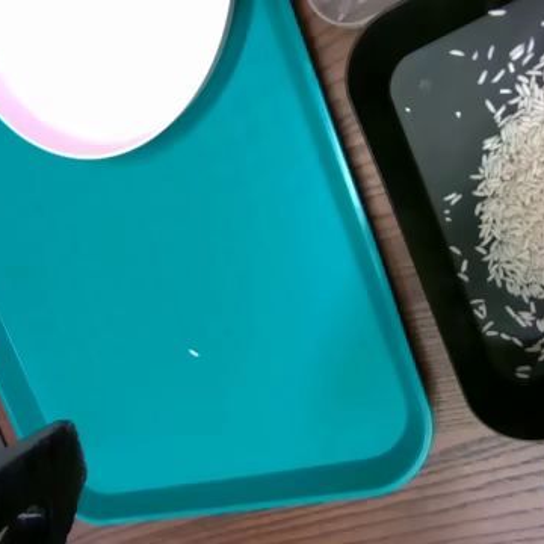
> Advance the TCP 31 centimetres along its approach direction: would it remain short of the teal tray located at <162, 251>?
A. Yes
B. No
B
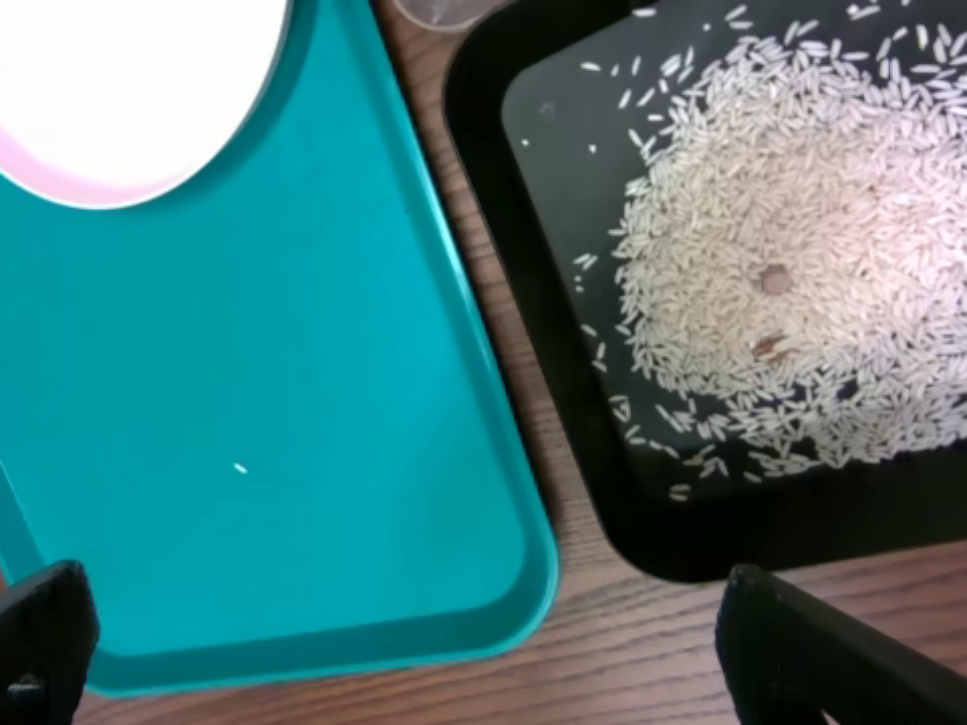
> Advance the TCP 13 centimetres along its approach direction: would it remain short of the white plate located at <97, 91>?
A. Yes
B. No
A
